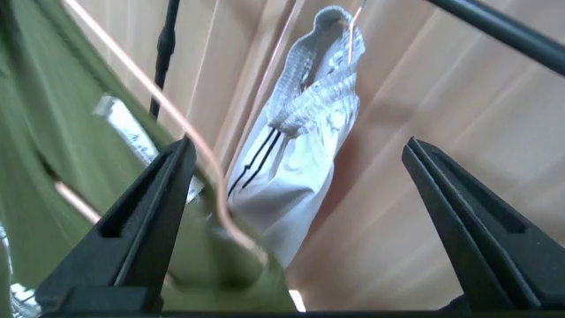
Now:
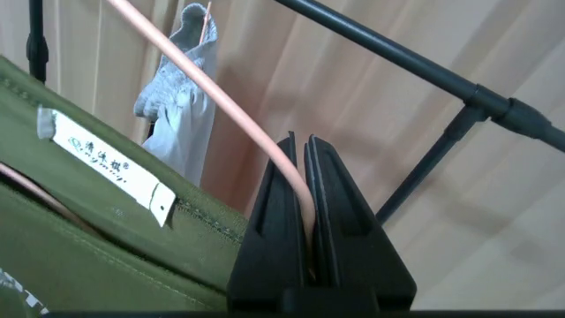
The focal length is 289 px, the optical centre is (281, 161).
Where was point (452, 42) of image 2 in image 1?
out of view
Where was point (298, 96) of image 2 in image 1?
[414, 110]
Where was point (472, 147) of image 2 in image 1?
out of view
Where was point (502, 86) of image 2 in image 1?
out of view
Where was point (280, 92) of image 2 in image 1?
[393, 103]
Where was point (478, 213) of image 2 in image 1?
out of view
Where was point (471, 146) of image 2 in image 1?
out of view
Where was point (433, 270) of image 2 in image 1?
out of view
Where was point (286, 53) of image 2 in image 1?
[410, 62]
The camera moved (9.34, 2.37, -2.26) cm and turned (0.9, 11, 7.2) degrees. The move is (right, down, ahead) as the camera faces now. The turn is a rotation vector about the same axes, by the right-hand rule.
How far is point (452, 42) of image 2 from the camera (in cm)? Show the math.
Match in image 1: out of view, so can't triangulate
Depth ~ 47.4 cm
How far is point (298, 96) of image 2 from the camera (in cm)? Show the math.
Match in image 1: (414, 110)
Lens distortion: small
Without the rotation = (414, 110) rotated by (-0.9, -11, -7.2) degrees = (345, 106)
Shift in x = 345 - 298 = 47 px
Pixels from centre = 345 - 281 = 64 px
Depth = (focal length * move right - pixels from centre * move ahead) / shift = (289 * 9.34 - 64 * (-2.26)) / 47 = (2699.26 - (-144.64)) / 47 = 2843.9 / 47 = 60.5 cm
